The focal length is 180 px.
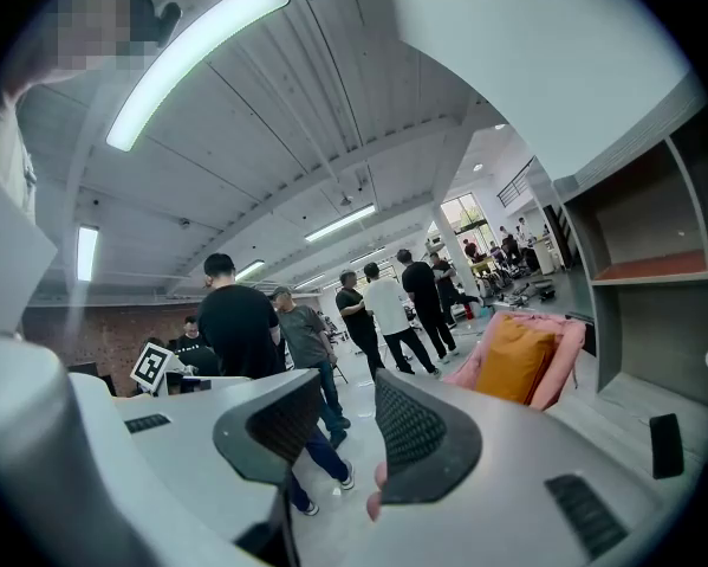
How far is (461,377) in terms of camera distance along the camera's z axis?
0.89 metres

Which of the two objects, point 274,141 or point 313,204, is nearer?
point 274,141

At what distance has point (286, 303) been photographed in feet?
5.54

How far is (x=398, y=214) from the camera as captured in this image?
3.65 meters

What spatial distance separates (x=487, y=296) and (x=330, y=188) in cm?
381.8

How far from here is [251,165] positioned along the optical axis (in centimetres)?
149.7

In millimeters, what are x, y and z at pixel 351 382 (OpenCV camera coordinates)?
(-33, 1701, 2819)

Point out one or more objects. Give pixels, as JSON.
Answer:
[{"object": "armchair", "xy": [567, 345]}]

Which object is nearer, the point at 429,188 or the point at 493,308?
the point at 493,308

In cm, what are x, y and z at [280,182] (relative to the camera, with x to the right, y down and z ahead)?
(-89.5, -124.3, 193.2)

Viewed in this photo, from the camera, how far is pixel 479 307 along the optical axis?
11.080 feet

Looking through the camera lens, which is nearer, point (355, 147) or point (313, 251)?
point (355, 147)

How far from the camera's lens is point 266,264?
164.09 inches

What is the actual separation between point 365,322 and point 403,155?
2.37 m

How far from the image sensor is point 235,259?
3.24 m

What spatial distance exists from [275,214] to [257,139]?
1.31 metres

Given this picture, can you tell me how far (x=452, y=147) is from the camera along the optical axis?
2011 millimetres

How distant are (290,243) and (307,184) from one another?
187.4 centimetres
